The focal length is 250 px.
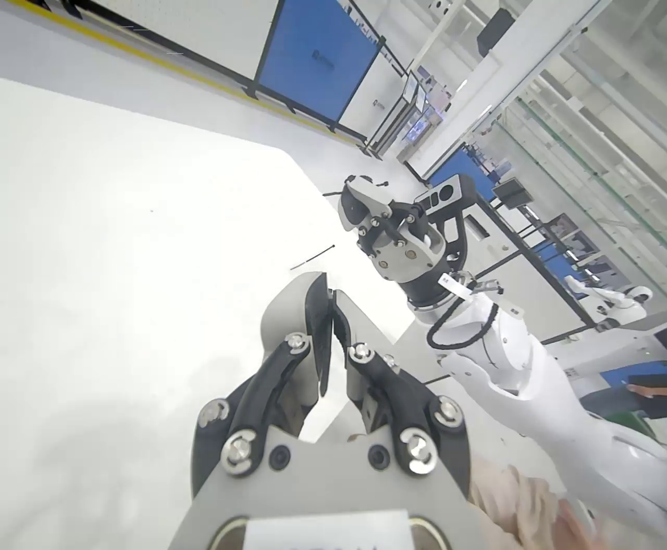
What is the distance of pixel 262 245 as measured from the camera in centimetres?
39.4

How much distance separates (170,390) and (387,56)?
133.00 inches

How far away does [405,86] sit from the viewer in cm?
264.9

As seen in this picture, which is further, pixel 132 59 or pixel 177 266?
pixel 132 59

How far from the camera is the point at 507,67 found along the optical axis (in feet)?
8.725

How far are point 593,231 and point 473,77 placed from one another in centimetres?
272.4

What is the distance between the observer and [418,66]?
3.310m

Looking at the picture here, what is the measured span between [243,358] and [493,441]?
5.955 ft

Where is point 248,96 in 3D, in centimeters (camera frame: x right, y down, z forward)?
(-69.1, -166.5, 198.1)

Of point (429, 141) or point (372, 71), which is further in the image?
point (429, 141)

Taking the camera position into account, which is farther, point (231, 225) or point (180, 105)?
point (180, 105)

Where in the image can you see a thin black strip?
(312, 258)

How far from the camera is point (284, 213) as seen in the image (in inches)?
18.82

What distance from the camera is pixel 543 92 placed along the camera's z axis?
314.5 centimetres

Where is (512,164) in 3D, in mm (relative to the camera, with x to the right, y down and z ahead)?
(2799, -1953, 3555)

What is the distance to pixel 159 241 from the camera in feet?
0.965

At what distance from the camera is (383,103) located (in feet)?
9.431

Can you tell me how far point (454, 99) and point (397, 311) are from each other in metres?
4.043
